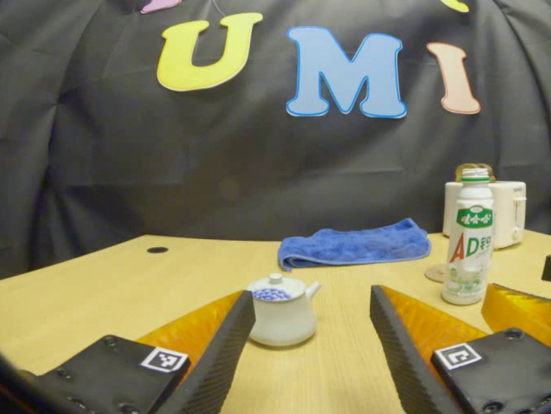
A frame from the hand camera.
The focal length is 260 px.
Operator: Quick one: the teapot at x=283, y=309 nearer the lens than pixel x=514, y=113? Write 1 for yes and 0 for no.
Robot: 1
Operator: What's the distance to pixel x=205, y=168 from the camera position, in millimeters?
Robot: 726 mm.
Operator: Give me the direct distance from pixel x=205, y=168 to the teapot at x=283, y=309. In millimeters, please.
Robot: 579 mm.
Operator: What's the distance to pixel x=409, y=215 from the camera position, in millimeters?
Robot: 685 mm.
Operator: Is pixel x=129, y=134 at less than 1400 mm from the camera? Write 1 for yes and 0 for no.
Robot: 1
